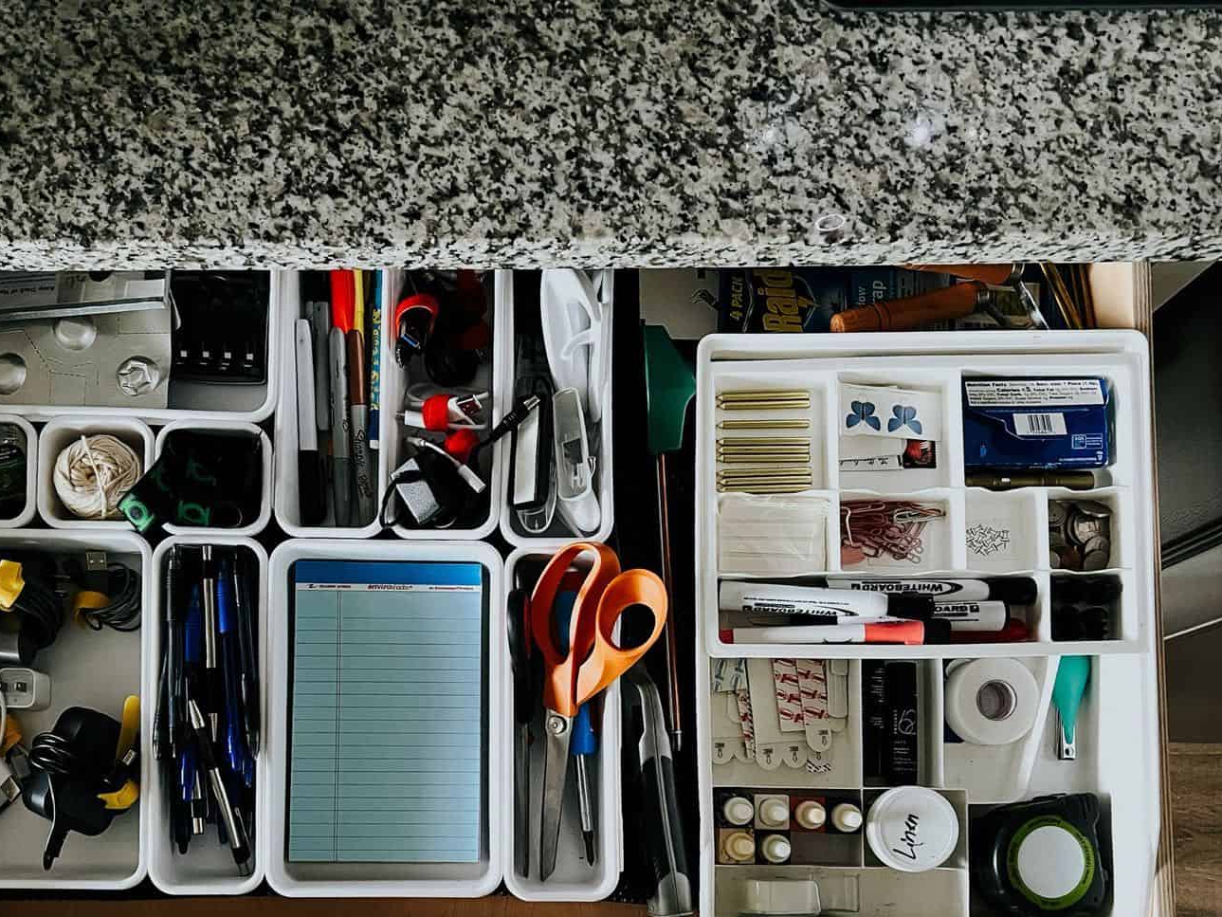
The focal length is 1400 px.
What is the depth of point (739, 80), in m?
0.475
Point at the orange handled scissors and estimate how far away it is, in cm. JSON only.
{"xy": [582, 667], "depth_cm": 82.3}
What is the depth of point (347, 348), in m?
0.865
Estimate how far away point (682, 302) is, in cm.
88.2
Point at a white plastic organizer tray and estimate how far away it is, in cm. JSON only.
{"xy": [950, 556], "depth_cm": 82.9}
